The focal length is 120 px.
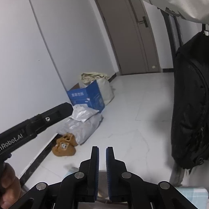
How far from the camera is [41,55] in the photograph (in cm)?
110.9

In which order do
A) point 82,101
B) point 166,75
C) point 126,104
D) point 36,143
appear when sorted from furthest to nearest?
point 166,75 → point 126,104 → point 82,101 → point 36,143

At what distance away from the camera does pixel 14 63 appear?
861mm

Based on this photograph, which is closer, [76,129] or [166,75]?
[76,129]

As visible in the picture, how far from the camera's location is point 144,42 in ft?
6.57

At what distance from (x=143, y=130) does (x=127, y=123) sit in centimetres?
19.7

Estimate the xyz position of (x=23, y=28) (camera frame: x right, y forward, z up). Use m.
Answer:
(-0.789, 0.879, 0.790)

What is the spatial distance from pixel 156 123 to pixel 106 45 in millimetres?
1882

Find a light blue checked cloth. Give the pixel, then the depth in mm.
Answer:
[193,195], 188 mm

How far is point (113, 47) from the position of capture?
230.9 centimetres

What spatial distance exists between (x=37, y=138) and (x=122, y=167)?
121.6cm

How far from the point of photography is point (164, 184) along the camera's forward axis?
5.6 centimetres

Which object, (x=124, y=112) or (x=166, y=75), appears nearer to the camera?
(x=124, y=112)

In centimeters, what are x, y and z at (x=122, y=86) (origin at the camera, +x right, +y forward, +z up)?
(29.9, 203.9, 29.6)

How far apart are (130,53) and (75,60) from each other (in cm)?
120.5

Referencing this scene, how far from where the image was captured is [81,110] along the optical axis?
1302 mm

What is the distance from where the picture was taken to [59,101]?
1.32 meters

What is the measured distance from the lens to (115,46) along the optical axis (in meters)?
2.30
